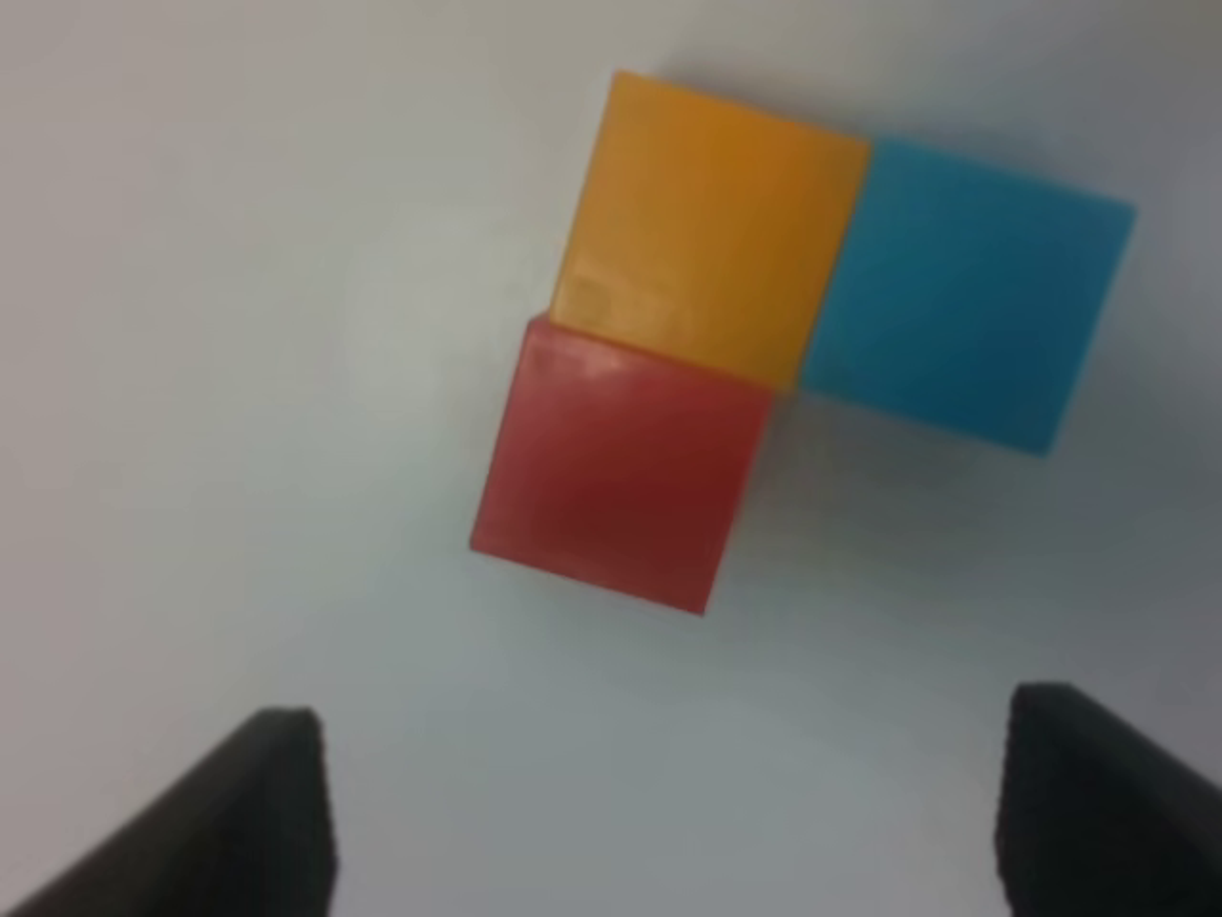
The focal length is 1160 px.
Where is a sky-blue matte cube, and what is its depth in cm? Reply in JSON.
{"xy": [965, 291], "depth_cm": 17.8}
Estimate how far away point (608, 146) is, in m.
0.176
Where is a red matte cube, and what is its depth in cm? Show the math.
Pixel: (621, 465)
Edge pixels: (500, 430), (738, 507)
Size in the image = √((738 - 500)² + (507 - 430)²) = 250 px
Real size ≈ 4.0 cm
Distance = focal length · real size / size in the image = 1160 · 4.0 / 250 = 18.6 cm
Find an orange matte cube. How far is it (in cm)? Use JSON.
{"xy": [716, 224], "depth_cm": 17.7}
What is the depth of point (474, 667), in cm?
23.8
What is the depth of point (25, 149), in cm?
22.4
